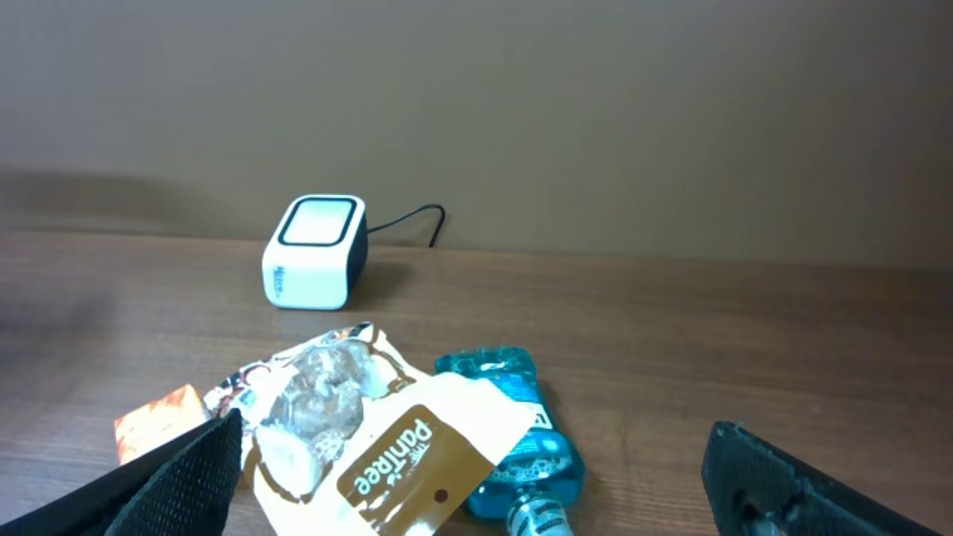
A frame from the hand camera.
In the approach direction, what's the distance between the fingertips and the blue bottle seen at (533, 483)? No need to be exact. Answer: 124 millimeters.
Would the hand remain short of the white printed label seen at (541, 423) following a 400 millimeters forward move along its axis? Answer: No.
camera to the white barcode scanner seen at (316, 252) distance pls
No need to be exact. Answer: 484 millimeters.
